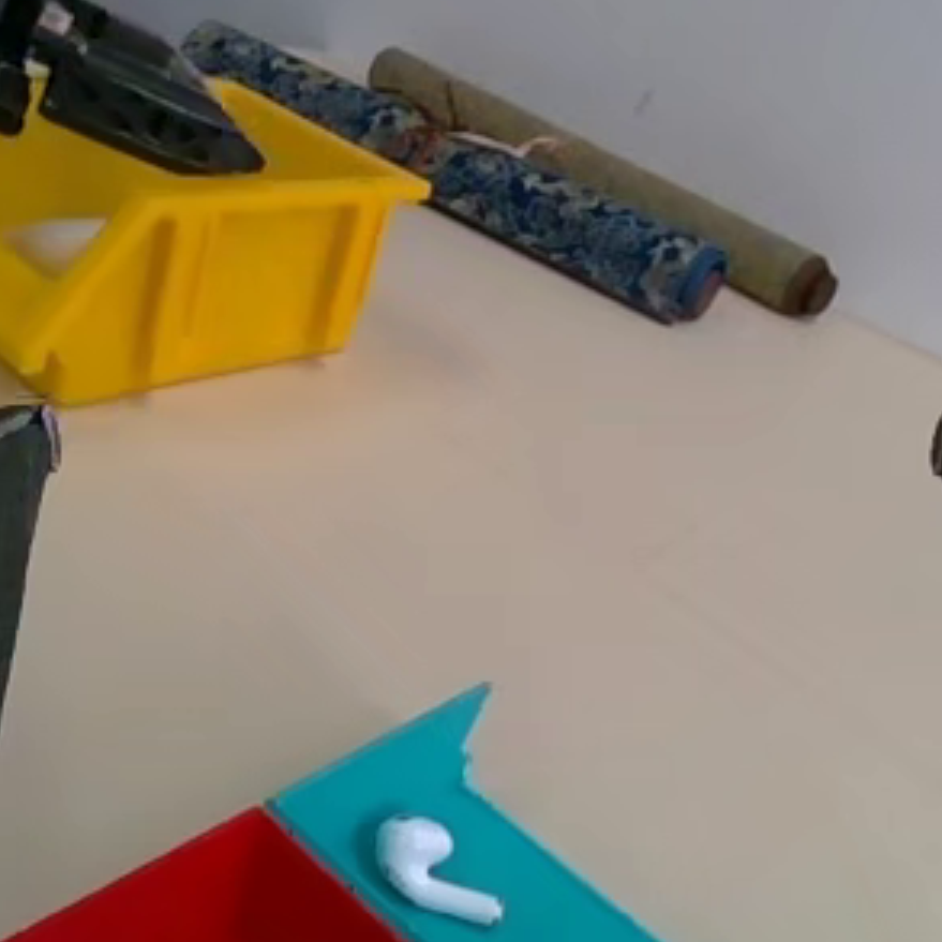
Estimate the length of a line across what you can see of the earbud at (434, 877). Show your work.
Physical size: about 2.7 cm
Edge pixels: (393, 821), (467, 921)
Size in the image = sqrt((467 - 393)^2 + (921 - 821)^2) = 124 px
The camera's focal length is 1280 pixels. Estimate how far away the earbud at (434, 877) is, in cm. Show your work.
Depth = focal length * physical size / size in the image = 1280 * 2.7 / 124 = 27.9 cm
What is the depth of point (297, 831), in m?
0.256
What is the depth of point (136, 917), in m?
0.230
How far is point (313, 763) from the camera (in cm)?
30.7
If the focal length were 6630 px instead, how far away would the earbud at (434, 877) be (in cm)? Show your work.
Depth = focal length * physical size / size in the image = 6630 * 2.7 / 124 = 144.4 cm
